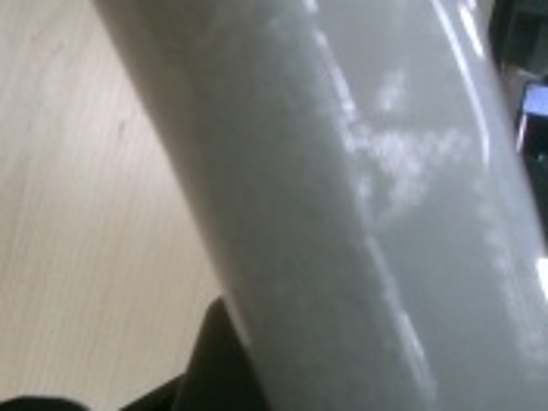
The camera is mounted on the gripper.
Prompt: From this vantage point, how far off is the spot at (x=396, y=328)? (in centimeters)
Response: About 5.9 cm.

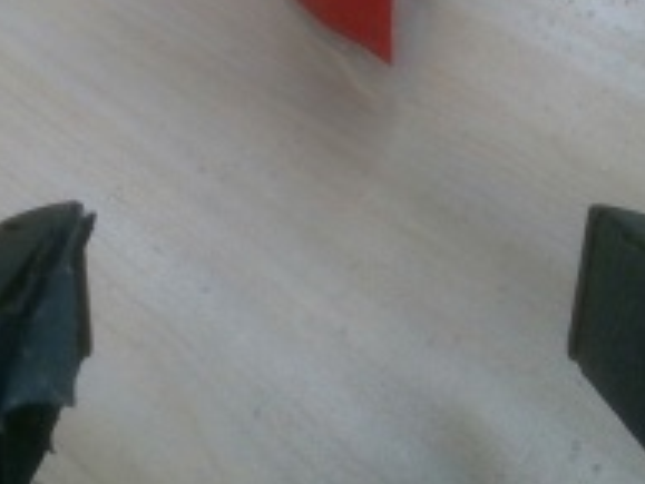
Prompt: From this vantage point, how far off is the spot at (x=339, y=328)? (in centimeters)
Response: About 14.4 cm.

